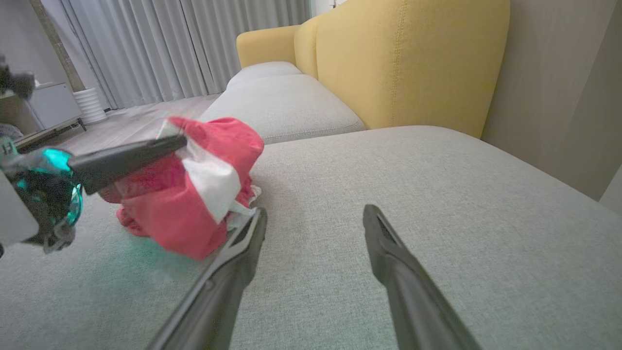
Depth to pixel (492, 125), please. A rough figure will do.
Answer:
65 centimetres.
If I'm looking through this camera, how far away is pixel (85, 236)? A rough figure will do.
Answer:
27 centimetres.
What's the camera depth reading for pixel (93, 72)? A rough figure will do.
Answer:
305 centimetres.
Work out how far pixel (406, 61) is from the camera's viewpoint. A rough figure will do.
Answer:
55 centimetres.
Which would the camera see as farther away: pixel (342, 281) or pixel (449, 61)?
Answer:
Pixel (449, 61).
